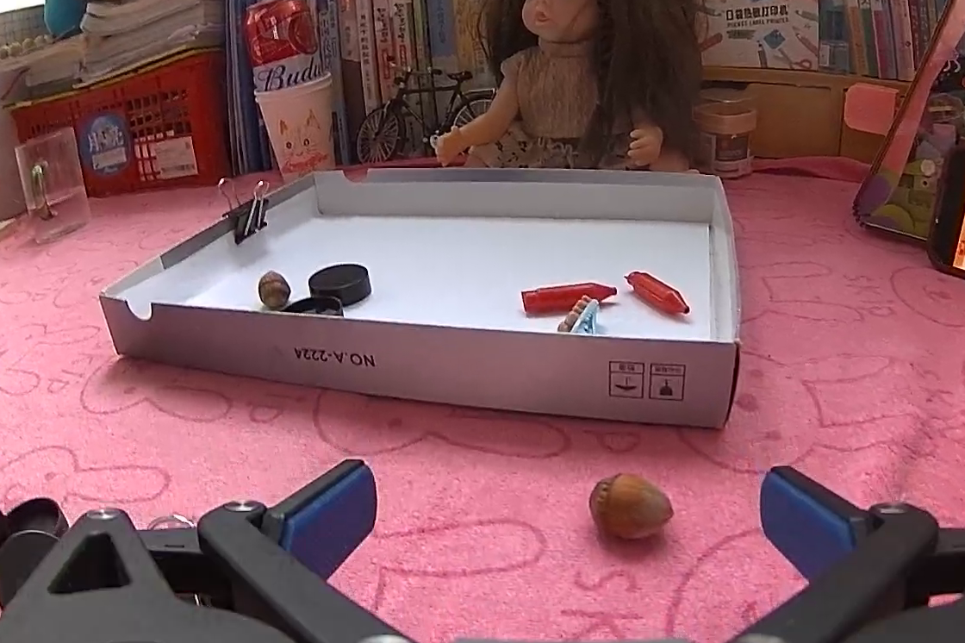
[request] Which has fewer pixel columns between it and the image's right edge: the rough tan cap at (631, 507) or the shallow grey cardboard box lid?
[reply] the rough tan cap
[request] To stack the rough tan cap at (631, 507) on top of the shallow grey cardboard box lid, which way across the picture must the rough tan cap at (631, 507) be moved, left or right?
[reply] left
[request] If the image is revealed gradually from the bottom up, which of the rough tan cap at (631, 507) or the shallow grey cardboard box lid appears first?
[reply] the rough tan cap
